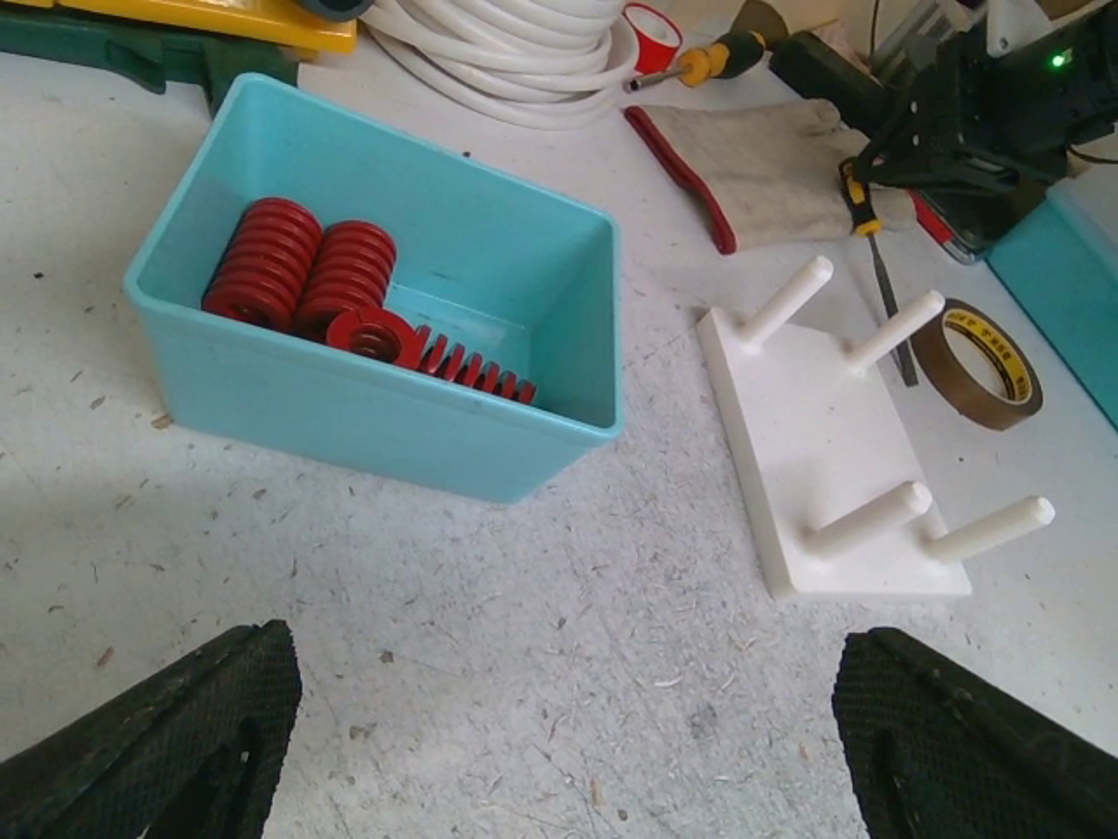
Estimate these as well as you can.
the teal bin at 507,266, width
Report lengths in centimeters.
Answer: 14.2 cm.
Say which is nearer to the lens: the teal bin at 507,266 or the large red spring at 257,284.
Answer: The large red spring.
